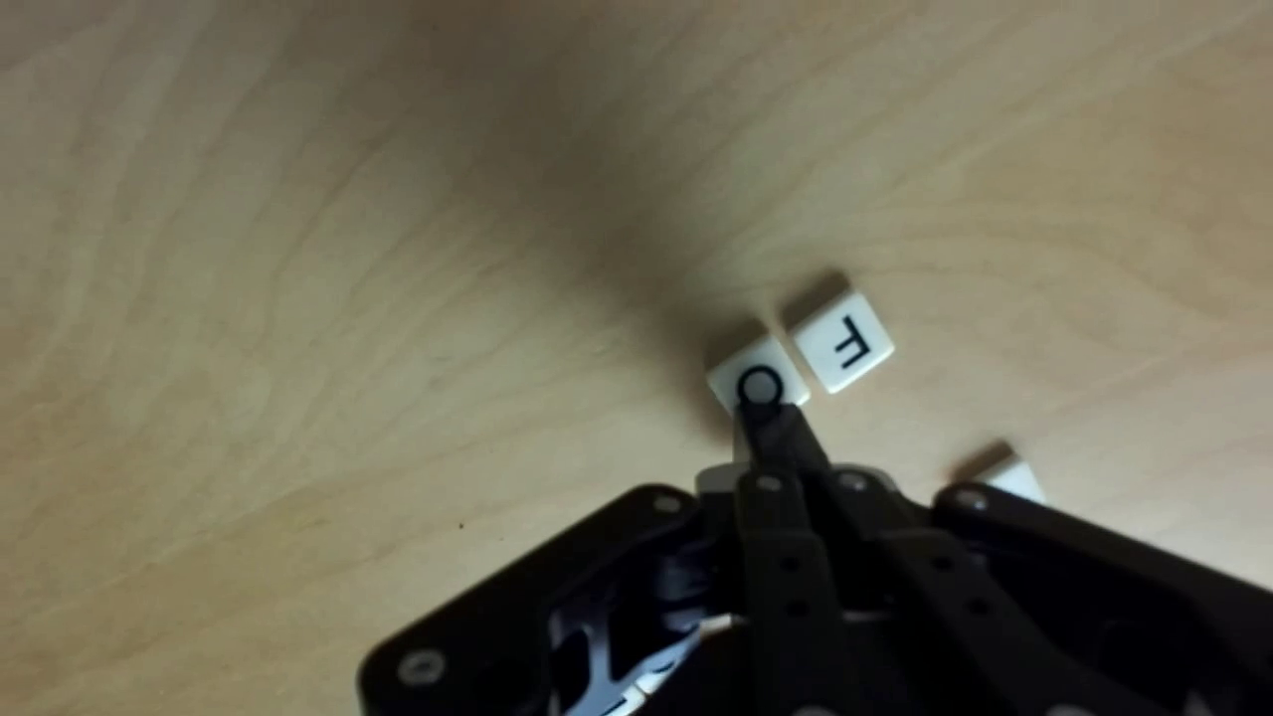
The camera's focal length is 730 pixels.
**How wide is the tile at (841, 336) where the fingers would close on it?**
1.9 centimetres.

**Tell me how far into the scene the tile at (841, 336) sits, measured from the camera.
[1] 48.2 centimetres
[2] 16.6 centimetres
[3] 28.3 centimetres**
[2] 16.6 centimetres

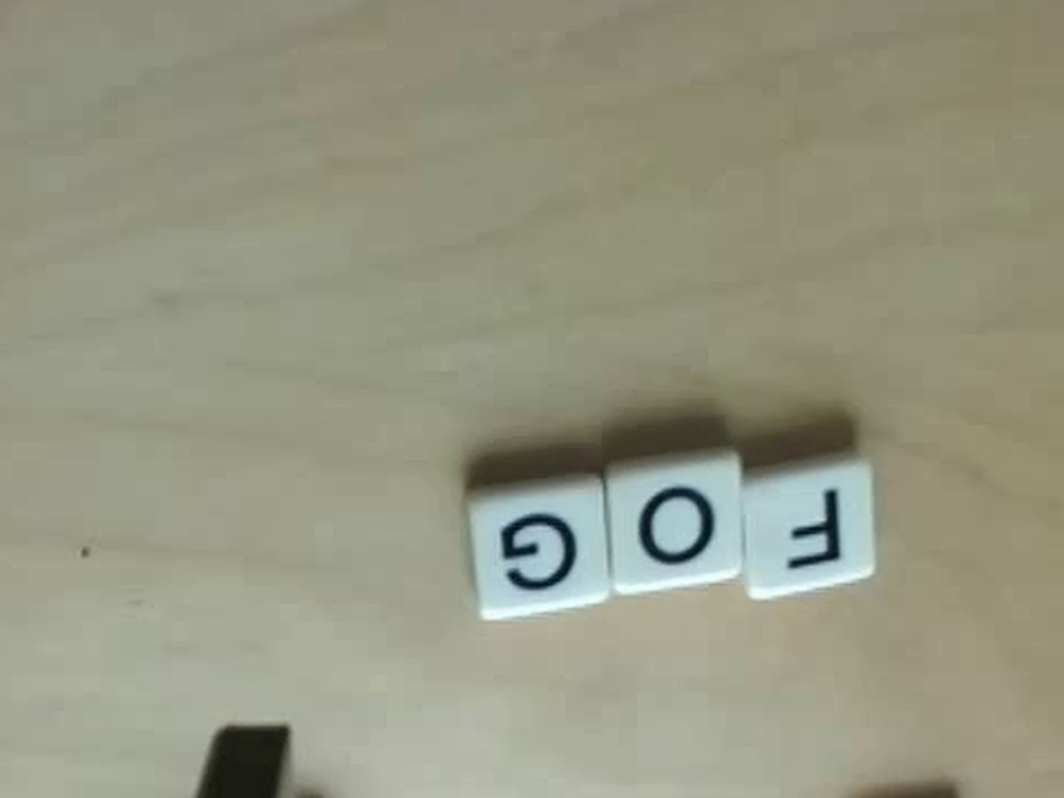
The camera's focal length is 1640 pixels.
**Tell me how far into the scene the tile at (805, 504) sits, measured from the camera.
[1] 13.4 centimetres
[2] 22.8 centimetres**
[2] 22.8 centimetres

